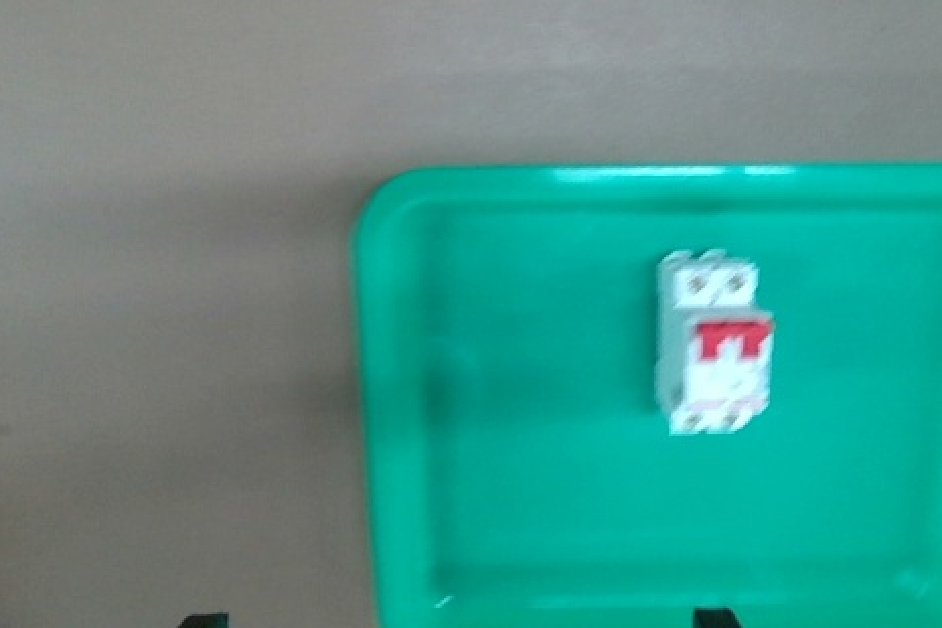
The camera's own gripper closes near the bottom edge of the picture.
Sighting down the gripper, is the green tray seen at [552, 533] within 5 cm of that line? Format: JSON Answer: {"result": false}
What advance is still needed to bring the fingertips level with the green tray? (in centimeters) Format: JSON Answer: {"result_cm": 25.5}
